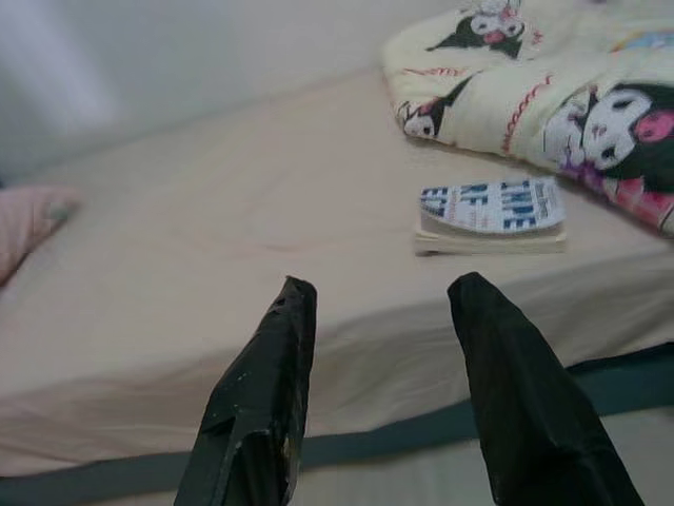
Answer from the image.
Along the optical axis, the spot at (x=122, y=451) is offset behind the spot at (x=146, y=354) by 11.9 cm.
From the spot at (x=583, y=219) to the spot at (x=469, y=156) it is 23.8 cm.
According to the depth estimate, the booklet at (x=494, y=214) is 62.3 cm from the camera.
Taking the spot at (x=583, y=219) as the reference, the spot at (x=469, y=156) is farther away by 17.4 cm.
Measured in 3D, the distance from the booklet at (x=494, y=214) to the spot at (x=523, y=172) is 11.8 cm.
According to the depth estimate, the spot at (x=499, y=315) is 8.3 cm from the camera.
